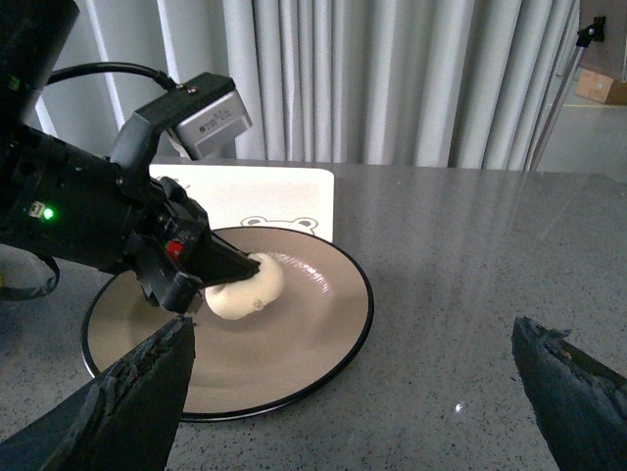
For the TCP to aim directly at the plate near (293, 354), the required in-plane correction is 0.9 inches to the left and 5.9 inches down.
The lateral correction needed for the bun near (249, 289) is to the left.
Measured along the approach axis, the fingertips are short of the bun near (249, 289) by 6.5 inches.
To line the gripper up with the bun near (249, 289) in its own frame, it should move 2.3 inches to the left and 4.5 inches down.
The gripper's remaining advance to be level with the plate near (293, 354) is 5.2 inches.
